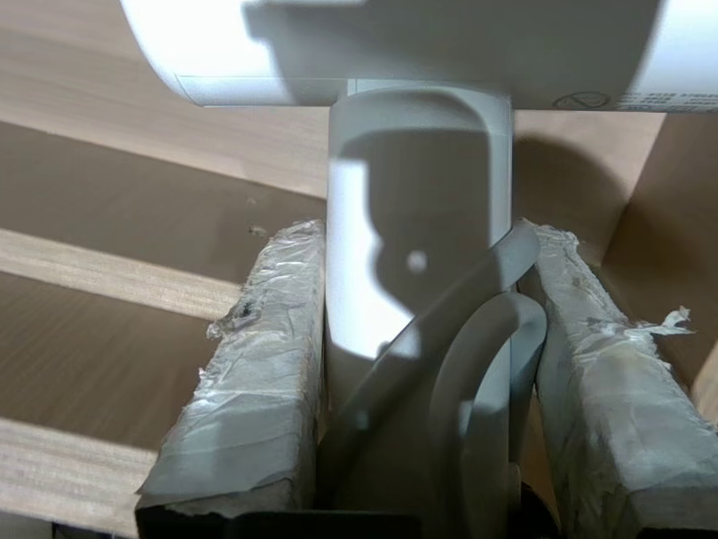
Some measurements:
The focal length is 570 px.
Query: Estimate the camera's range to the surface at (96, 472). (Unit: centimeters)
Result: 16.5 centimeters
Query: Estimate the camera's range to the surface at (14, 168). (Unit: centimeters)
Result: 26.5 centimeters
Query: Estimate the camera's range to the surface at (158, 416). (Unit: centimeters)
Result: 17.9 centimeters
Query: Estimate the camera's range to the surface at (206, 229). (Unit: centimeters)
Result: 25.5 centimeters
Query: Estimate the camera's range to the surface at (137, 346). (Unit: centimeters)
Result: 20.5 centimeters
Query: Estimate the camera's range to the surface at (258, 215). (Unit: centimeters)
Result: 27.5 centimeters
